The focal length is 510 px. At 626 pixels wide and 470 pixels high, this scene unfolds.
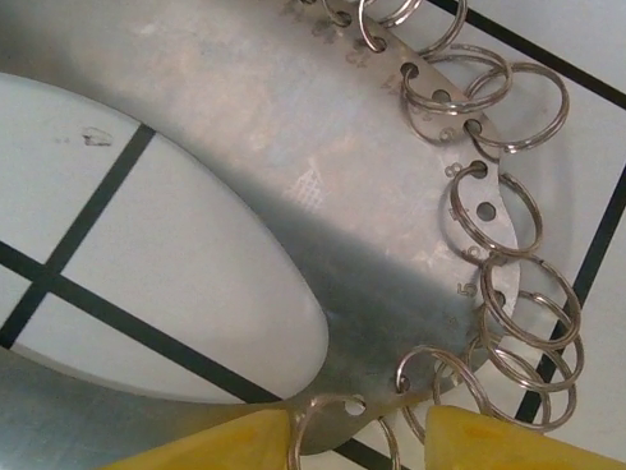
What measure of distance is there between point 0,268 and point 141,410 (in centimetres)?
4.0

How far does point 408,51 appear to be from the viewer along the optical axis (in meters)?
0.12

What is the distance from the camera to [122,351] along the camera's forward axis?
10.2 cm

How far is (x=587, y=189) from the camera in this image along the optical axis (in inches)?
4.40

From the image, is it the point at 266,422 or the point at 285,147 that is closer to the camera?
the point at 266,422

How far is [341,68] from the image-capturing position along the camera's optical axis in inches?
4.56

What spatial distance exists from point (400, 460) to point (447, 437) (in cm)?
2.7

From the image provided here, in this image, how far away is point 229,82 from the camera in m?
0.11

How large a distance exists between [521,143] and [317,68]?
5.0cm

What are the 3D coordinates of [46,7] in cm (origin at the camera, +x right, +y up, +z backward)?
(-5.9, 5.1, -11.7)

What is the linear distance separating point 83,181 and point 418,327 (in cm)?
7.6

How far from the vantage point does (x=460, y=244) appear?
0.353 ft

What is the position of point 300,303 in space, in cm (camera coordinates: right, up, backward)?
(-0.2, -1.4, -10.4)

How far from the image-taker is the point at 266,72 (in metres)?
0.12

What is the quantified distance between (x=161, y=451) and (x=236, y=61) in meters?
0.08

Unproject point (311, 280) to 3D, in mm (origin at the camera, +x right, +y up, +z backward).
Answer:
(0, -9, -104)

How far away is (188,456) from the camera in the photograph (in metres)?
0.07

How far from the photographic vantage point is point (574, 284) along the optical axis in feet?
0.35

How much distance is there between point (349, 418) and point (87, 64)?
3.71 inches

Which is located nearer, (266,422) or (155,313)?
(266,422)
